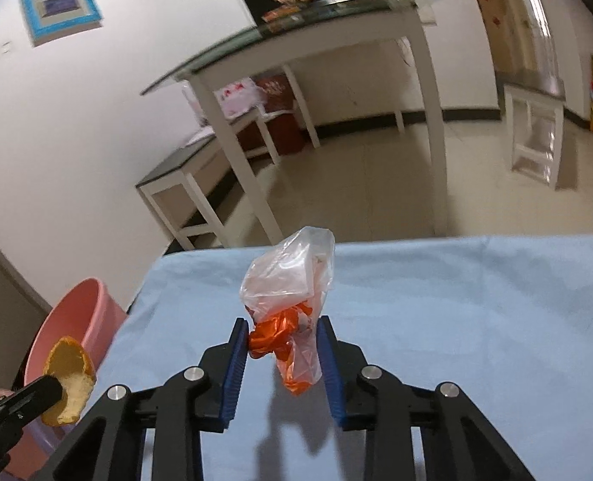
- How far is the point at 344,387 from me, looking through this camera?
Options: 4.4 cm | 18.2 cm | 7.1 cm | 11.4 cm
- 7.1 cm
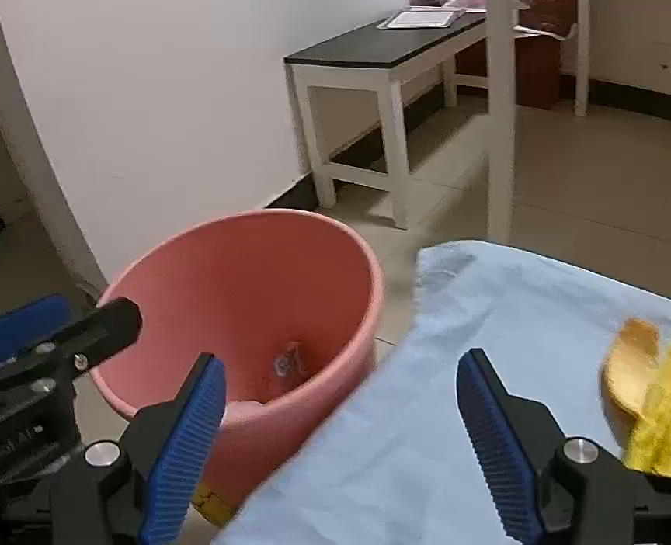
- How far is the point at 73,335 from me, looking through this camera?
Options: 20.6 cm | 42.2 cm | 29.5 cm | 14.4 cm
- 14.4 cm
